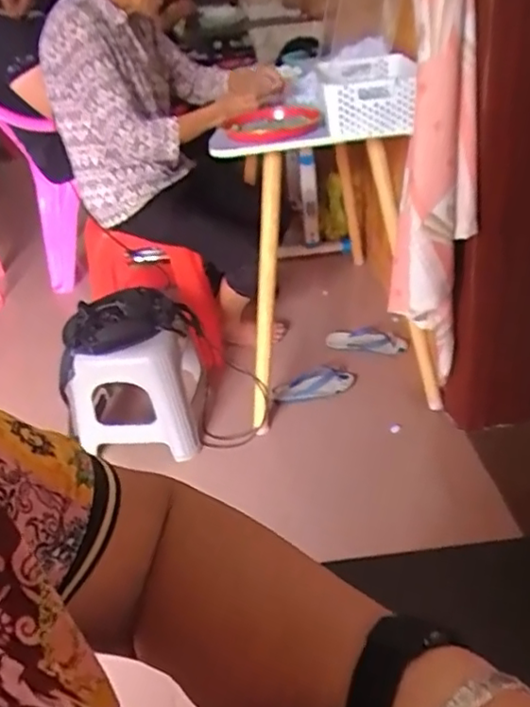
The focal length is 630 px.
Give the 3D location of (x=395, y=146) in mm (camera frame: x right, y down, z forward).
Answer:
(268, -425, 1282)

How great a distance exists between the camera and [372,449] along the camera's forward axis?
1648 millimetres

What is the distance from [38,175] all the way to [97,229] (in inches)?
29.93

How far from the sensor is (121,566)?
0.30m

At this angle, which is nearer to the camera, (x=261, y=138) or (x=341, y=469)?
(x=261, y=138)

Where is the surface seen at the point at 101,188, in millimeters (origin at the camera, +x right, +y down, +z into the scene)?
(-407, -411, 1558)

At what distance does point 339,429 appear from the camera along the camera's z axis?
1693 mm

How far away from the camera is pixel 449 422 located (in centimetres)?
165.0

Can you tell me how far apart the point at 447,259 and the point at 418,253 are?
0.319ft

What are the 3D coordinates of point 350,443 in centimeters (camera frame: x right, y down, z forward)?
(22.9, 24.0, 167.7)

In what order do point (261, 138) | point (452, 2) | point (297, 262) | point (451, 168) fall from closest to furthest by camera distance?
point (452, 2) → point (451, 168) → point (261, 138) → point (297, 262)

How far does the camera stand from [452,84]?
1106 mm

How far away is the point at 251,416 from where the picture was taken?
1620mm

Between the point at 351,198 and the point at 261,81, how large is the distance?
0.76 metres

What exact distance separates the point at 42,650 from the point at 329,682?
0.400 ft

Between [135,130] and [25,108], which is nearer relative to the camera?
[135,130]

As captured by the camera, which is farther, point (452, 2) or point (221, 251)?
point (221, 251)

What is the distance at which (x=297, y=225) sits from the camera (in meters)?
2.61

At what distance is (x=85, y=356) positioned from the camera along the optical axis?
147.4 centimetres

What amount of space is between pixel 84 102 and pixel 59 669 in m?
1.41

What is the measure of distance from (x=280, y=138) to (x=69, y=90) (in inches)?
20.96

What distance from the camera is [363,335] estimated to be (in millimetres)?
1949

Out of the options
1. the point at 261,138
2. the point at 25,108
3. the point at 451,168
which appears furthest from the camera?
the point at 25,108
